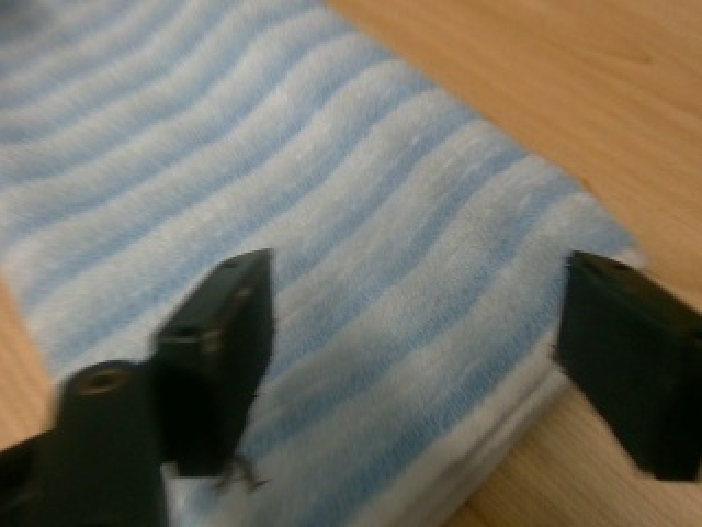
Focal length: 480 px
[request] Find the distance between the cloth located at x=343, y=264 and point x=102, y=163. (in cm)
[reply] 9.4 cm.
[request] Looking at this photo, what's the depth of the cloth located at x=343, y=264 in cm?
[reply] 14.3 cm.
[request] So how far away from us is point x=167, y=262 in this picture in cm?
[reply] 13.1 cm.
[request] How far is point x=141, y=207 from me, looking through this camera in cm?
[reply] 15.8 cm.
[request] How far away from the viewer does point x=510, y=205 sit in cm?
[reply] 14.0 cm.
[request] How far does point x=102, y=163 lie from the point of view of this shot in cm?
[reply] 16.7 cm.
